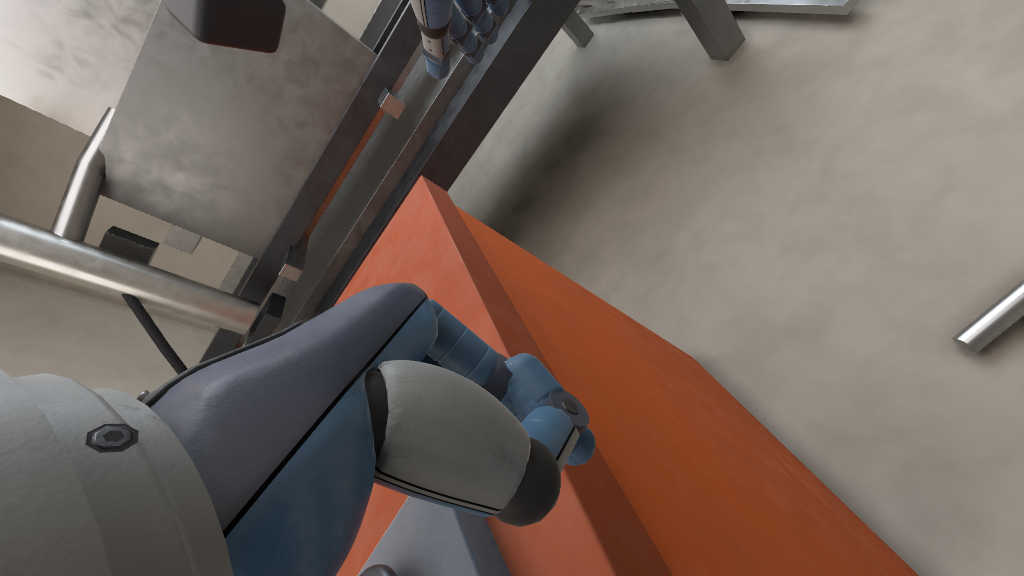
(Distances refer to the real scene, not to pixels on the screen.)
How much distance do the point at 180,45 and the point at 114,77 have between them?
27.1 centimetres

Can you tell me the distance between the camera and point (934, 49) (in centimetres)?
99.8

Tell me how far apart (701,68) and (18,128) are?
12.677 ft

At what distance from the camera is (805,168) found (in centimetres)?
111.6

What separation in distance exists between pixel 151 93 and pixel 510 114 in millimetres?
2084

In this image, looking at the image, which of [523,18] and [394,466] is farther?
[523,18]

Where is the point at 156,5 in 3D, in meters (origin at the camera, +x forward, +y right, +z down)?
(1.151, -1.022, -0.812)

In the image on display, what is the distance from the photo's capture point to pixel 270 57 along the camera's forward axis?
1208 millimetres

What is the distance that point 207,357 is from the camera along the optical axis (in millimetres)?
1591

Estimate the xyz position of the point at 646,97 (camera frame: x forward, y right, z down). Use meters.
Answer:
(1.774, 0.596, -0.844)

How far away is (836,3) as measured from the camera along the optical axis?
3.854 ft

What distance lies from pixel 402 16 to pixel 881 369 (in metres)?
1.537

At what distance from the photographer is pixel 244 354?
0.071 meters

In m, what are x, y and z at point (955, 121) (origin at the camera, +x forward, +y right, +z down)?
(0.906, 1.004, -0.377)

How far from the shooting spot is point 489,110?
1.309 m

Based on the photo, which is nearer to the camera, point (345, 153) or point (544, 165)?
point (345, 153)

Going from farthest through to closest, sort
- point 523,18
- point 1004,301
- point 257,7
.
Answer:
point 523,18 → point 1004,301 → point 257,7

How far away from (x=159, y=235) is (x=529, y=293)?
3645mm

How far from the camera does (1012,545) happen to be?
629mm

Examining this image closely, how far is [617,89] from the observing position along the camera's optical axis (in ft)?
6.460

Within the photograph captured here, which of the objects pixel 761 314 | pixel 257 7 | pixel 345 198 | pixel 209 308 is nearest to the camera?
pixel 257 7

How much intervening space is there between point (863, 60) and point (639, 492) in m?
1.459
